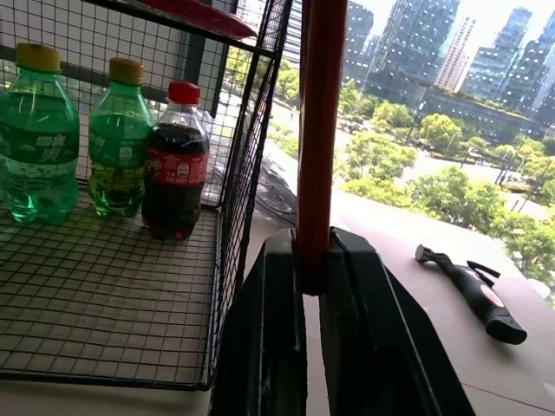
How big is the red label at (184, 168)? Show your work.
True size ≈ 5.7 cm
Edge pixels: (145, 164), (206, 171)
Size in pixels = √((206 - 145)² + (171 - 164)²) = 61 px
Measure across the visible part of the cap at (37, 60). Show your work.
True size ≈ 2.1 cm
Edge pixels: (37, 70), (39, 44)
Size in pixels = √((39 - 37)² + (70 - 44)²) = 26 px
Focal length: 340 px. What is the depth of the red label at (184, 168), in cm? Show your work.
Depth = focal length × true size / size in pixels = 340 × 5.7 / 61 = 31.8 cm
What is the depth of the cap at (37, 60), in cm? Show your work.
Depth = focal length × true size / size in pixels = 340 × 2.1 / 26 = 27.5 cm
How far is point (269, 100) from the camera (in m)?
0.191
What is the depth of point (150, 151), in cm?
32.1
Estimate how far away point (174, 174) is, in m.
0.322
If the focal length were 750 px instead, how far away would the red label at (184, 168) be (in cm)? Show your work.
Depth = focal length × true size / size in pixels = 750 × 5.7 / 61 = 70.1 cm
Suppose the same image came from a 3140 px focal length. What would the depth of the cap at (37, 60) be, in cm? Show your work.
Depth = focal length × true size / size in pixels = 3140 × 2.1 / 26 = 253.6 cm
